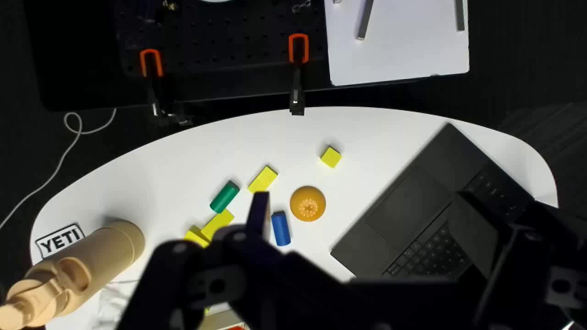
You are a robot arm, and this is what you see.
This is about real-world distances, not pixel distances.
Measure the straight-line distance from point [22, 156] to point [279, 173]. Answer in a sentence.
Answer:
The distance is about 1486 mm.
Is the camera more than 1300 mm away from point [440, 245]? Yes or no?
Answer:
No.
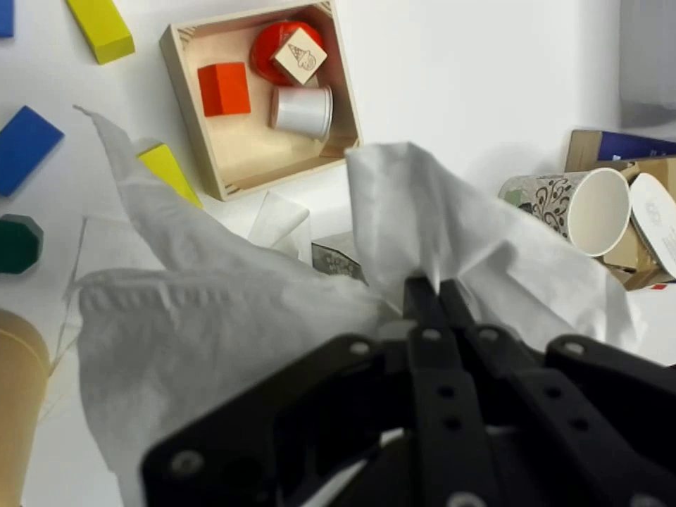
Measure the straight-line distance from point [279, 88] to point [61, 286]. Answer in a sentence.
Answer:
The distance is about 246 mm.
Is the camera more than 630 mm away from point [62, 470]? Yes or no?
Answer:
No.
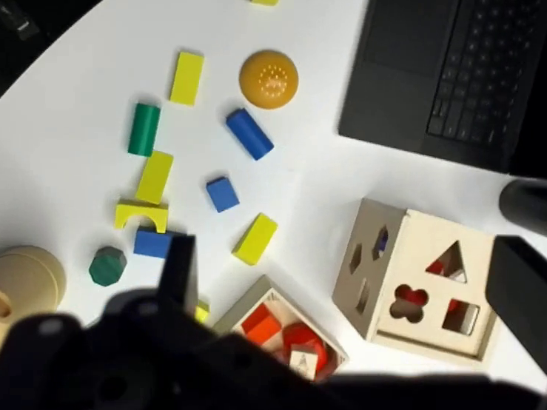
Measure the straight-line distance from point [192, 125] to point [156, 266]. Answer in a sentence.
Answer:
The distance is about 182 mm.
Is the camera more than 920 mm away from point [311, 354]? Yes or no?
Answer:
No.
